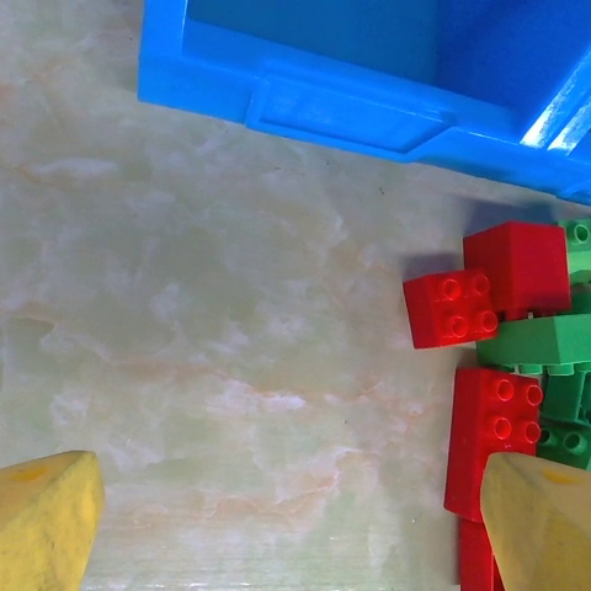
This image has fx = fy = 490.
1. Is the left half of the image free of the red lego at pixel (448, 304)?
Yes
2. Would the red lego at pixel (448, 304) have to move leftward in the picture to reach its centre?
Yes
